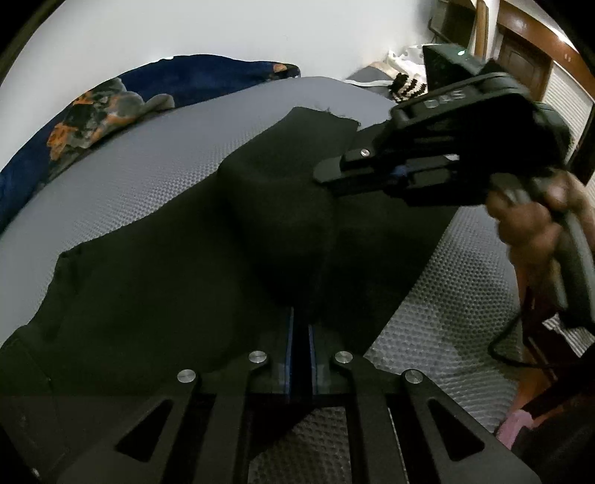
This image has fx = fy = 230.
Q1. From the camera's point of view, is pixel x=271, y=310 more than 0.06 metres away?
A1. yes

